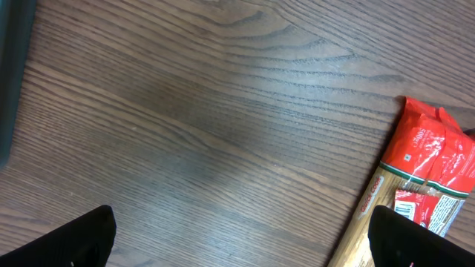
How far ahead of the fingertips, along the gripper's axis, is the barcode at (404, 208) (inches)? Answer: Depth-wise, along the approach, the barcode at (404, 208) lies in front of the fingers by 3.6 inches.
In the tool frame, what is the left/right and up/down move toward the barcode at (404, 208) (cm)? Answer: The sideways and vertical offset from the gripper's axis to the barcode at (404, 208) is 14.9 centimeters to the right and 8.1 centimeters down.
